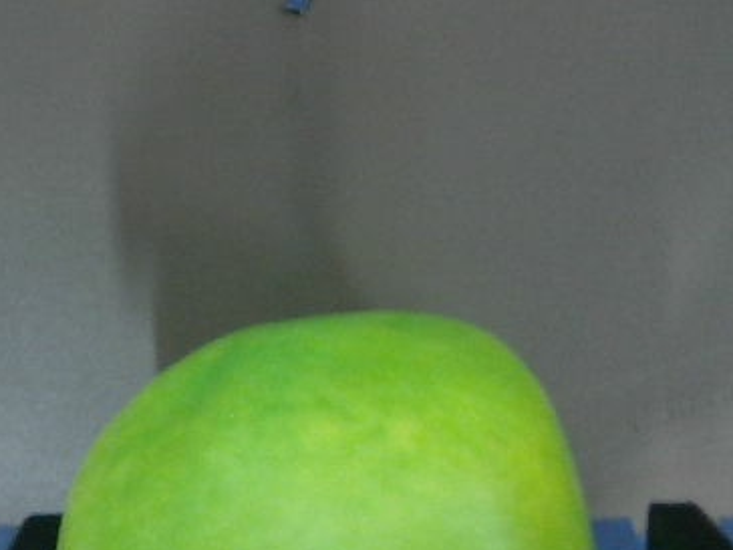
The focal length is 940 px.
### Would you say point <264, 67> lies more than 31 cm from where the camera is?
no

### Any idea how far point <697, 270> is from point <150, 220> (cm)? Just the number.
9.6

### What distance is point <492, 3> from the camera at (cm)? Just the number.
15.6

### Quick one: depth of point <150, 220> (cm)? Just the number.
16.2

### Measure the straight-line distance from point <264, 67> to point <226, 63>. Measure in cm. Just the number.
0.7

